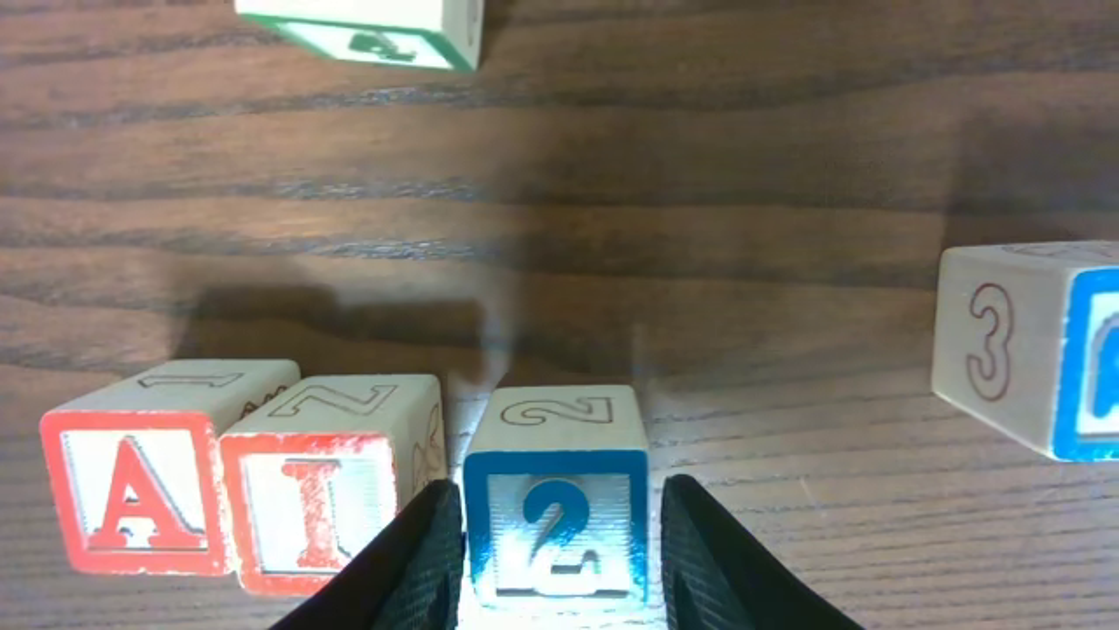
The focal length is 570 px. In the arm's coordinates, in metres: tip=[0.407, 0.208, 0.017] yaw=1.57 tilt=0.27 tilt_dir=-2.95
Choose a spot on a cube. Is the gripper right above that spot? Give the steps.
Cube: pixel (336, 452)
Where the gripper would land: (553, 520)
Gap right in the picture: about -0.035 m
Gap up in the picture: about 0.013 m
Picture right, in the arm's axes = (cos(yaw), sin(yaw)) = (cos(1.57), sin(1.57)) = (0.001, 1.000)
Picture up, in the arm's axes = (-sin(yaw), cos(yaw)) = (-1.000, 0.001)
Move = gap right * picture right + gap up * picture up = -0.035 * (0.001, 1.000) + 0.013 * (-1.000, 0.001) = (-0.013, -0.035) m
Goal = tip + move = (0.407, 0.208) + (-0.013, -0.035) = (0.394, 0.173) m
Length of the move = sqrt((-0.013)^2 + (-0.035)^2) = 0.037 m
Lined up (within 0.02 m)? 0.037 >= 0.02, so no
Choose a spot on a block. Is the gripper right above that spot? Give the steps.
Block: pixel (556, 457)
Where the gripper would land: (553, 520)
Gap right in the picture: about 0.001 m
Gap up in the picture: about 0.015 m
Picture right, in the arm's axes = (cos(yaw), sin(yaw)) = (cos(1.57), sin(1.57)) = (0.001, 1.000)
Picture up, in the arm's axes = (-sin(yaw), cos(yaw)) = (-1.000, 0.001)
Move = gap right * picture right + gap up * picture up = 0.001 * (0.001, 1.000) + 0.015 * (-1.000, 0.001) = (-0.015, 0.001) m
Goal = tip + move = (0.407, 0.208) + (-0.015, 0.001) = (0.392, 0.209) m
Length of the move = sqrt((-0.015)^2 + 0.001^2) = 0.015 m
Lined up (within 0.02 m)? 0.015 < 0.02, so yes
